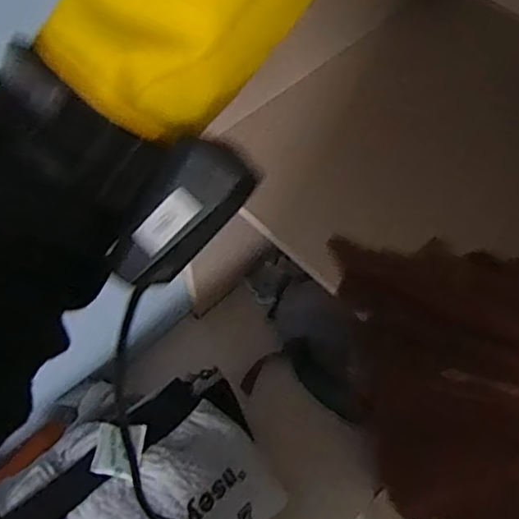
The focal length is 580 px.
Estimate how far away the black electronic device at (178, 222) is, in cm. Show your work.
Endpoints: (227, 143), (135, 287)
Actual size ≈ 7.0 cm
Apparent size = √((227 - 135)² + (287 - 143)²) = 171 px
Depth = focal length × actual size / apparent size = 580 × 7.0 / 171 = 23.7 cm
